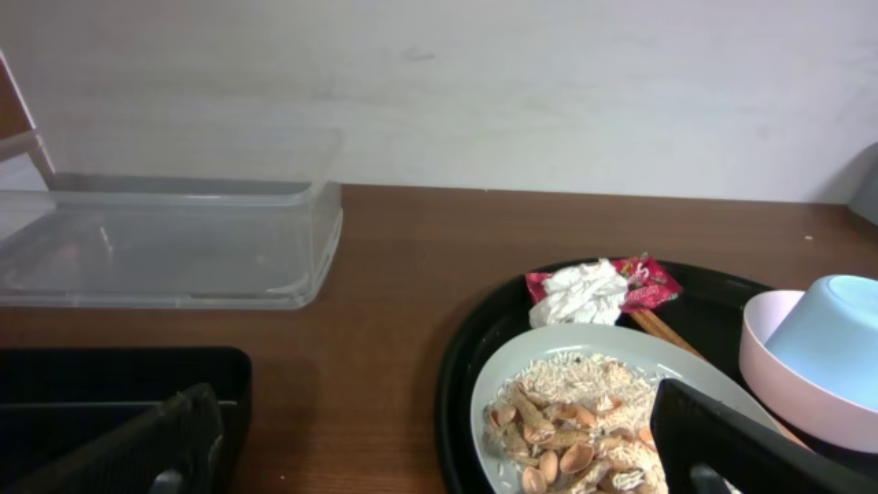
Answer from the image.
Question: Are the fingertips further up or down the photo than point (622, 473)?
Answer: up

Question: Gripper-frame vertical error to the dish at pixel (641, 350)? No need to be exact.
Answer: down: 14 centimetres

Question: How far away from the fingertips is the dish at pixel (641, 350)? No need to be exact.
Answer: around 28 centimetres

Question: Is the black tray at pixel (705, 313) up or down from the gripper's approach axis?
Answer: down

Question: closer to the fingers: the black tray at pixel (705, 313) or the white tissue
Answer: the white tissue

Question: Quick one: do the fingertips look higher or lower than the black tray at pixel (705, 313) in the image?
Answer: lower

